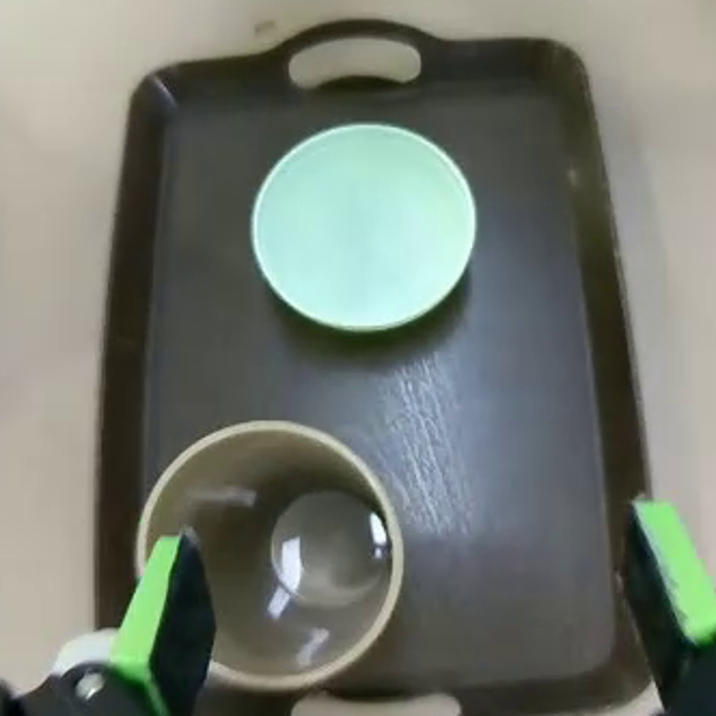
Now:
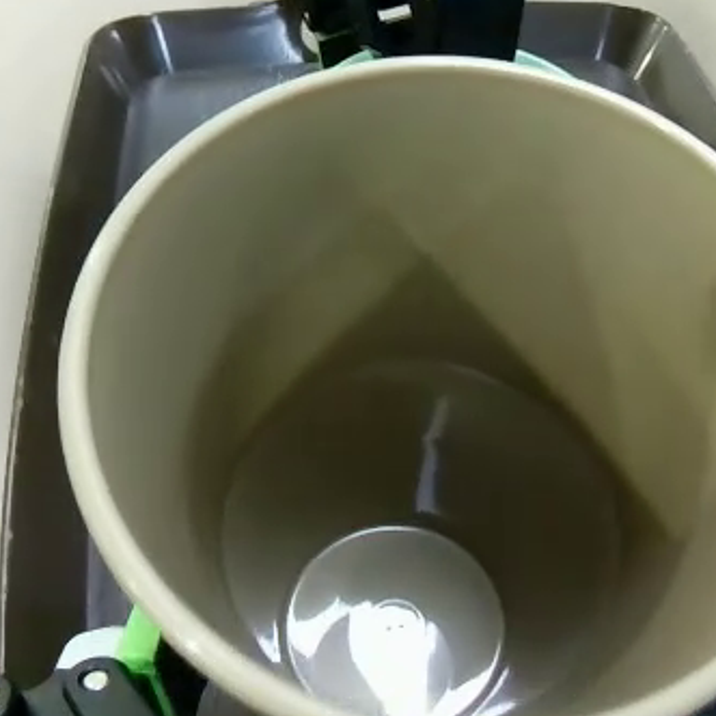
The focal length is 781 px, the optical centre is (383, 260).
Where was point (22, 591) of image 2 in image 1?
[108, 487]
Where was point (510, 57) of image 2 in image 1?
hidden
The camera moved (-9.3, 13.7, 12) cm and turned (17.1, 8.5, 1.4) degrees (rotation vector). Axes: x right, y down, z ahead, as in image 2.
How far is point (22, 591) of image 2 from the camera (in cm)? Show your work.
Same point in image 1: (108, 487)
Lens distortion: too large to triangulate
Estimated depth ≈ 18.8 cm
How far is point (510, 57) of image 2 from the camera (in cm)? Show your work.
Same point in image 1: hidden, so can't triangulate
Estimated depth ≈ 20.6 cm
